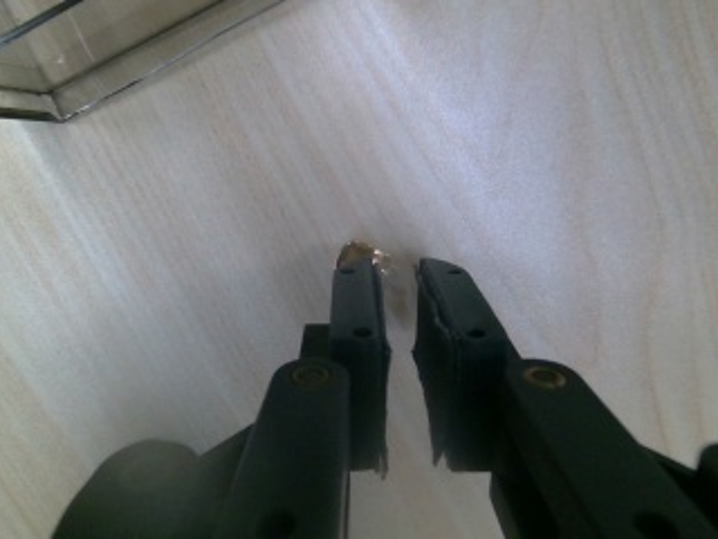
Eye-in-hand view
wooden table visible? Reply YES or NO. YES
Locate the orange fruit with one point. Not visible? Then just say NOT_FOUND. NOT_FOUND
